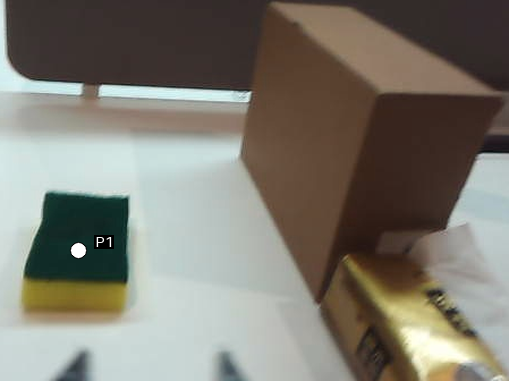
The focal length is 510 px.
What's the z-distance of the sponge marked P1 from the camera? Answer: roughly 37.3 cm
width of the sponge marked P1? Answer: roughly 6.8 cm
